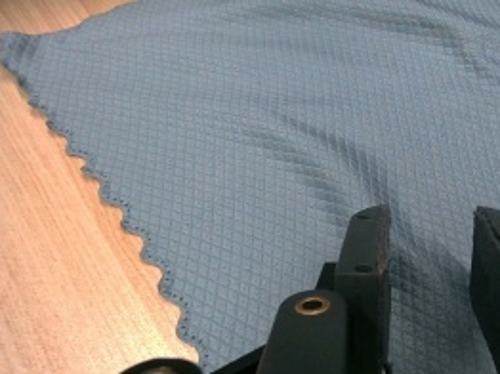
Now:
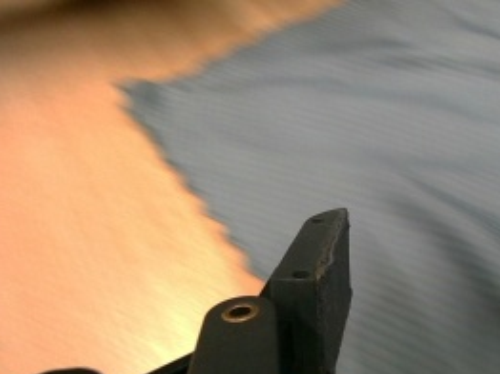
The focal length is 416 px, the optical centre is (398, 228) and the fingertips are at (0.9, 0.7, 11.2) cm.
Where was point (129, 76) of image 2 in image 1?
[7, 30]
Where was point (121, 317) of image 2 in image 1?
out of view
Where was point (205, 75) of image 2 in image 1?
[81, 27]
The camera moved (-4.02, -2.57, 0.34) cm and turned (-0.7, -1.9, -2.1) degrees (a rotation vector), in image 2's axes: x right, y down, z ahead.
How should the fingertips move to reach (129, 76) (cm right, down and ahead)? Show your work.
In image 1: (7, 30)
Lens distortion: small
Corrected for the turn = (7, 30) rotated by (0.7, 1.9, 2.1) degrees = (37, 16)
Disparity in x = 37 − 129 = -92 px
Pixels from centre = 37 − 398 = -361 px
Depth = (focal length × move right − pixels from centre × move ahead) ÷ disparity = (416 × (-4.02) − (-361) × 0.34) ÷ (-92) = (-1672.32 − (-122.74)) ÷ (-92) = -1549.58 ÷ (-92) = 16.8 cm
Right of the camera = (x − centre x) × depth ÷ focal length = (129 − 398) × 16.8 ÷ 416 = -10.9 cm
Down from the camera = (y − centre y) × depth ÷ focal length = (76 − 228) × 16.8 ÷ 416 = -6.1 cm
From the fingertips = (right, down, depth) − fingertips = (-10.9, -6.1, 16.8) − (0.9, 0.7, 11.2) = (-11.8, -6.8, 5.6) cm
Between the fingers? no
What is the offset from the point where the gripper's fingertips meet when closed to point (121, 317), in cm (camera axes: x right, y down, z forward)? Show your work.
In image 1: out of view, so can't triangulate
Estimated depth ≈ 11.7 cm
Right of the camera = (x − centre x) × depth ÷ focal length = (121 − 398) × 11.7 ÷ 416 = -7.8 cm
Down from the camera = (y − centre y) × depth ÷ focal length = (317 − 228) × 11.7 ÷ 416 = 2.5 cm
From the fingertips = (right, down, depth) − fingertips = (-7.8, 2.5, 11.7) − (0.9, 0.7, 11.2) = (-8.7, 1.8, 0.5) cm
Between the fingers? no
